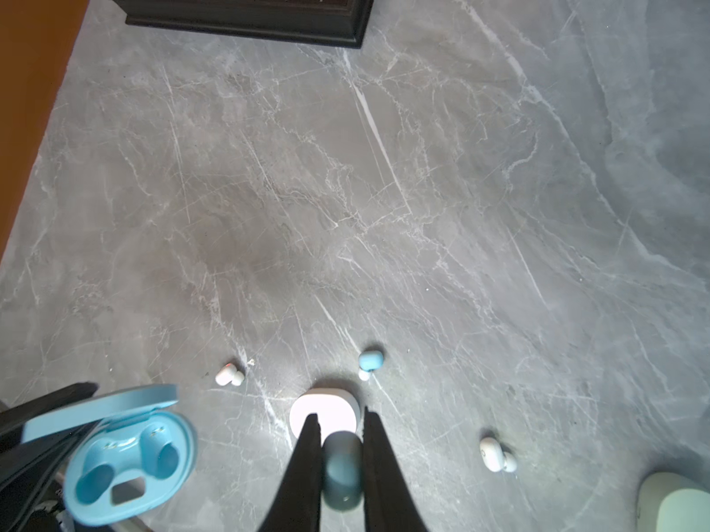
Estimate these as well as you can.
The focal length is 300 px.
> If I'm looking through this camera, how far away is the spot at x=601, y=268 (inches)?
9.3 inches.
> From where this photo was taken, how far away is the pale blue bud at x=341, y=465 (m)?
0.075 metres.
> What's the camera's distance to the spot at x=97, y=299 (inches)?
13.5 inches.
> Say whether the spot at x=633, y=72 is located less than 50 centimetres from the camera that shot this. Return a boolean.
True
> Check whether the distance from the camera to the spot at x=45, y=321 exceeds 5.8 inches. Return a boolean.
True
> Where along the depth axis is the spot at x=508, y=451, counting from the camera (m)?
0.242 metres.
